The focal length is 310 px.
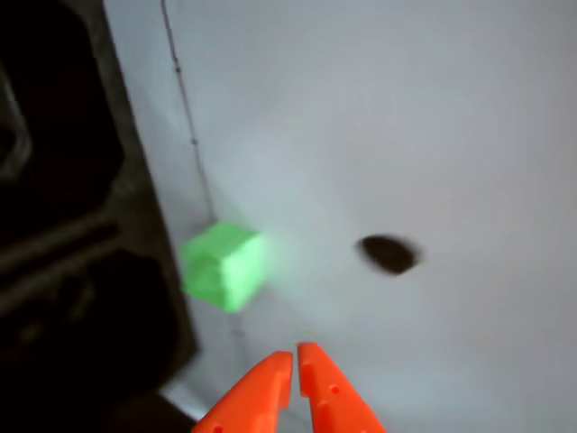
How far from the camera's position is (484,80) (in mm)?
76

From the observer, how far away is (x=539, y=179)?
8.0cm

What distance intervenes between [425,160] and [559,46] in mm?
39

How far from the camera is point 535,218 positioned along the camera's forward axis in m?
0.085

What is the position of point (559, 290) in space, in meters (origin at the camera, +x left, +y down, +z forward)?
(-0.080, 0.020, 0.091)

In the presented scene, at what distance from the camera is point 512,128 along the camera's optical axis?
0.078m

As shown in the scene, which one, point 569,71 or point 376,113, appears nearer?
point 569,71

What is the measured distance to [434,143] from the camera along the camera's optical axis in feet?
0.299

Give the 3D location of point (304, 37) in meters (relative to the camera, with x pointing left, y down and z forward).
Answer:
(-0.005, -0.057, 0.098)

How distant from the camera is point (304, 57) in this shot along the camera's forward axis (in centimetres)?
10.1

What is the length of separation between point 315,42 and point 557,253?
0.093 m

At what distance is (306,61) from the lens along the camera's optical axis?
102mm

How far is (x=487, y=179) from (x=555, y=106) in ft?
0.075

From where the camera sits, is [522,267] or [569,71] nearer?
[569,71]

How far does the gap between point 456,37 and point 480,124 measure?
0.88 inches

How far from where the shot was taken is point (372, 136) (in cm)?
10.1
